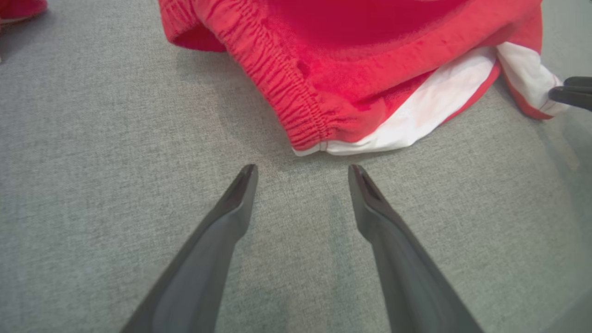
Can you tell how much farther the camera is from the spot at (402,109) than from the spot at (147,286), in centimeters? 5.1 centimeters
Estimate the camera's range to the spot at (519,294). Measure in centimeters. 13.1 centimeters
In this picture, how far from the camera is the spot at (80,295), in centimeters? 9.3 centimeters
Is the spot at (115,219) or is the spot at (411,201) the farther one from the camera? the spot at (411,201)
I need to know if the spot at (341,253) is closer than 23 centimeters to the camera. yes
how far is it the spot at (115,219) to the spot at (402,109)
Measure in centimeters. 17.4 centimeters
